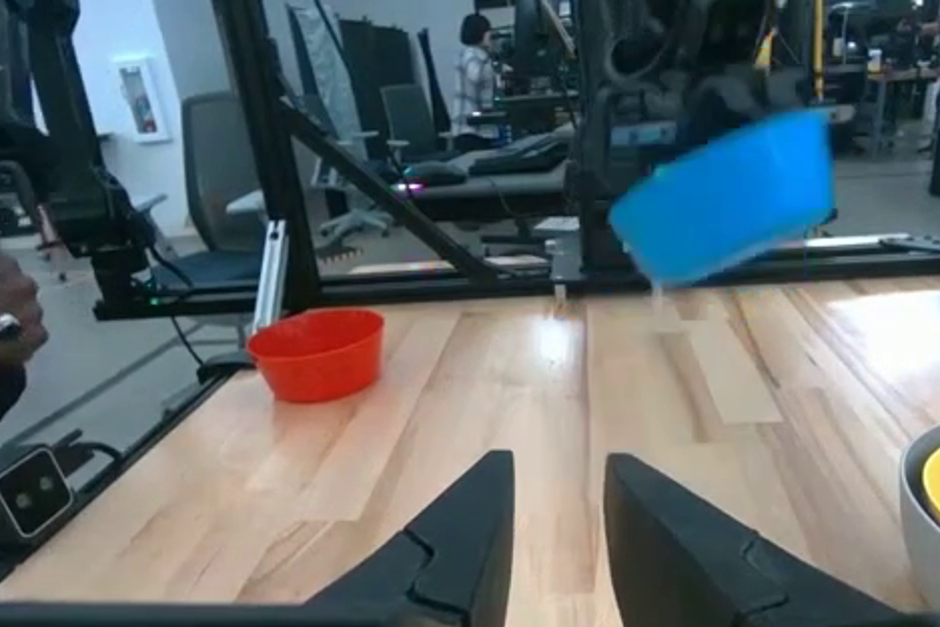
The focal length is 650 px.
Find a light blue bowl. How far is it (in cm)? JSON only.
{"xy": [740, 197], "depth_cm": 29.6}
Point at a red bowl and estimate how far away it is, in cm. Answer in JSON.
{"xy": [325, 373], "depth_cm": 53.1}
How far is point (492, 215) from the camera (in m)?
1.115
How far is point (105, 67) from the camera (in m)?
4.226
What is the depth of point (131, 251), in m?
0.795
